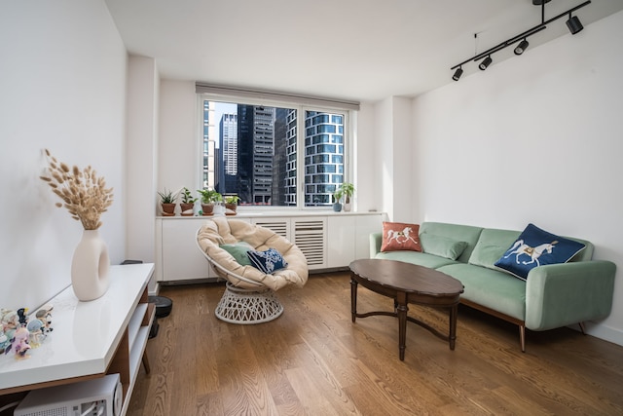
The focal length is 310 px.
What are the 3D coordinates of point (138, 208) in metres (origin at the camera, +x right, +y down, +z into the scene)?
(-1.82, 0.01, 3.29)

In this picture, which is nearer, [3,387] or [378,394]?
[3,387]

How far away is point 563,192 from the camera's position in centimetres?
276

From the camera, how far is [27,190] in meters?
1.32

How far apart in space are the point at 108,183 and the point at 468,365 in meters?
2.98

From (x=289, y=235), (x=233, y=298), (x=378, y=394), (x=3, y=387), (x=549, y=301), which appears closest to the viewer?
(x=3, y=387)

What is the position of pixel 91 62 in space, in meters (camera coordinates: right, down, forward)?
(-1.45, -0.96, 2.06)

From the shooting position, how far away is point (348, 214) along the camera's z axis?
4.46 metres

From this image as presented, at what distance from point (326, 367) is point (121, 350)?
1246 millimetres

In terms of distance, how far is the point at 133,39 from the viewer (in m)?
2.88

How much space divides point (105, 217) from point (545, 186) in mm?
3789

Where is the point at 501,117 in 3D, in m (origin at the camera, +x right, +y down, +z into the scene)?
(2.01, -0.96, 3.30)

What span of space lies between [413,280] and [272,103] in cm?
323

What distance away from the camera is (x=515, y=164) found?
10.4 ft

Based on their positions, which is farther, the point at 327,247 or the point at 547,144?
the point at 327,247

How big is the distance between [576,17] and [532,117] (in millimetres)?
880

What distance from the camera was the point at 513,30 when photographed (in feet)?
8.82

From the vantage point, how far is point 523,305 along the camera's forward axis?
7.39 feet

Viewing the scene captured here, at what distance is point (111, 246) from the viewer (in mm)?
2605

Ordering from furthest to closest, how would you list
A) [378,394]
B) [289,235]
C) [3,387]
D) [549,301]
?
[289,235], [549,301], [378,394], [3,387]

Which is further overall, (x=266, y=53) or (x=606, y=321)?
(x=266, y=53)

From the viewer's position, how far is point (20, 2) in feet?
4.09

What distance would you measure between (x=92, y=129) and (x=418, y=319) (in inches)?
116
